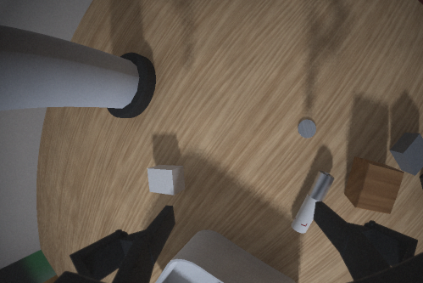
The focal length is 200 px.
- distance from fingertips to the bin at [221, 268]: 0.082 m
- finger-to-battery gap: 0.075 m
- forward gap from the jaw tips along the gripper's axis to the coin: 0.054 m
- the block at [166, 179] offset from the fingertips along pointing direction: 0.070 m
- end effector line-up move for the coin: right by 0.065 m, then up by 0.061 m
